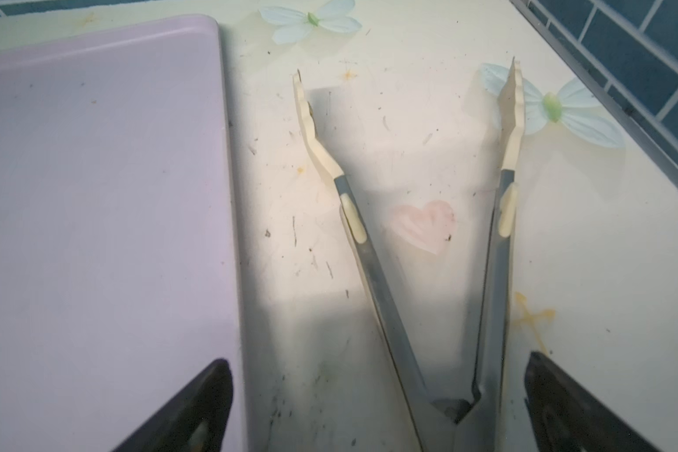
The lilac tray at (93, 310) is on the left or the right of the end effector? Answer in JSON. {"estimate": "left"}
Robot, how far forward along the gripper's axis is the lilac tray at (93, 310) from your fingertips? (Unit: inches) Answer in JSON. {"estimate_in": 1.6}
